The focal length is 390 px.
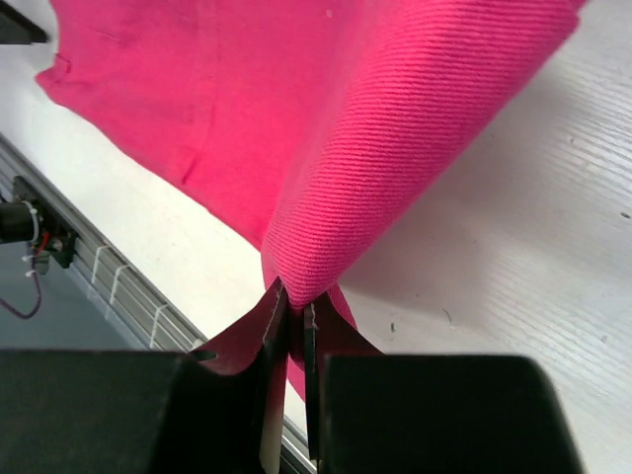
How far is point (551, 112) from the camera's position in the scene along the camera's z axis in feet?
0.741

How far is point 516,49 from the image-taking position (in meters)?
0.098

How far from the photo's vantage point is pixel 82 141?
1.720 feet

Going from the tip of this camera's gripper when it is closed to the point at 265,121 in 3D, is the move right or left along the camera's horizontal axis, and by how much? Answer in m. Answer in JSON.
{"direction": "left", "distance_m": 0.037}

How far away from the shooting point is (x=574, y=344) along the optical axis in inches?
9.32

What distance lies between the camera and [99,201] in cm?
52.3

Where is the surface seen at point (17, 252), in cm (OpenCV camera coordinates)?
(-55.5, 1.7, 71.0)

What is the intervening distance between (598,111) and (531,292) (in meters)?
0.112

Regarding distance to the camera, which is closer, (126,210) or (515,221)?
(515,221)

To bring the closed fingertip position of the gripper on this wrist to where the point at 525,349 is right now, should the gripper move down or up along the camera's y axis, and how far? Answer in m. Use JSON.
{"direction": "down", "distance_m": 0.053}

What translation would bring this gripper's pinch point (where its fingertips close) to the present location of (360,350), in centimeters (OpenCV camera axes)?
(1.6, 0.6, -6.9)

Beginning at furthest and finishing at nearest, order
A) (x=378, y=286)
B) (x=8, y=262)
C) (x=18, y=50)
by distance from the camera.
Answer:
(x=8, y=262) → (x=18, y=50) → (x=378, y=286)

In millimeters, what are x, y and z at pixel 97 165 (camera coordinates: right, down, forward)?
(-293, -104, 512)

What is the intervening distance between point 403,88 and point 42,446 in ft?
0.334

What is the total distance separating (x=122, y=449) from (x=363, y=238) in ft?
0.293

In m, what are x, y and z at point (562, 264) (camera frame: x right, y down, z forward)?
(0.151, 0.013, 0.234)

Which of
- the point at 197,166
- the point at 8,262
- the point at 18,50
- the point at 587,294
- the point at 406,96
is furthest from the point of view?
the point at 8,262

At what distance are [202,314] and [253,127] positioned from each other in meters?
0.218

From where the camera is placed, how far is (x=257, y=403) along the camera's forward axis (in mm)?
77

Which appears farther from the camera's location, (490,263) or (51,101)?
(51,101)

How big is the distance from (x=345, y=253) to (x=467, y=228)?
178mm

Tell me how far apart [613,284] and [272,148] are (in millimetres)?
258

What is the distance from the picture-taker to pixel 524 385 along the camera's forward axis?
3.3 centimetres

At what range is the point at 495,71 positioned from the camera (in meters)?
0.100

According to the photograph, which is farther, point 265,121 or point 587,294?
point 265,121

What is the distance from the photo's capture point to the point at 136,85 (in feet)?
1.373

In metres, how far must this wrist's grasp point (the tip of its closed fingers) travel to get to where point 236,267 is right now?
0.254
